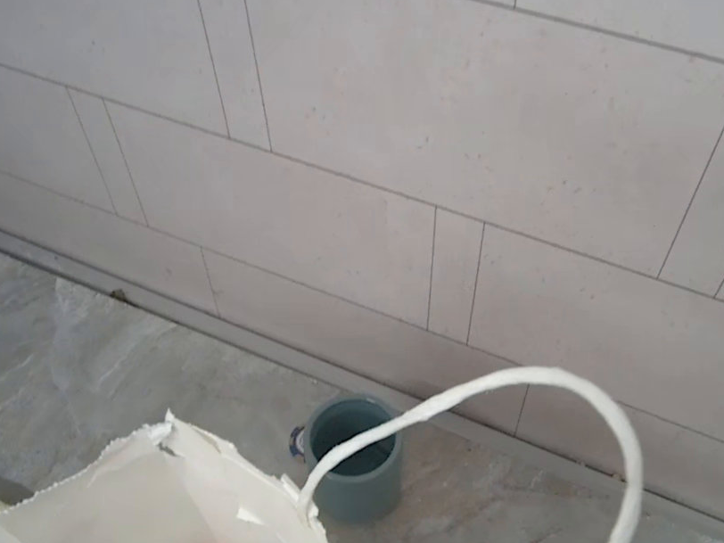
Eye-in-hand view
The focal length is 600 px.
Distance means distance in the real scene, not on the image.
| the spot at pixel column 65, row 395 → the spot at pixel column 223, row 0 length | 0.36 m. |
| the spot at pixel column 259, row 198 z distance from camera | 0.53 m. |
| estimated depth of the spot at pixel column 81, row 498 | 0.23 m. |
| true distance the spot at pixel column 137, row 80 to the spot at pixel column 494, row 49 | 0.29 m. |
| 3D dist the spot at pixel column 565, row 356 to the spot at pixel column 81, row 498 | 0.36 m. |
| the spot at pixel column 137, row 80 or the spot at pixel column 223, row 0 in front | The spot at pixel column 223, row 0. |
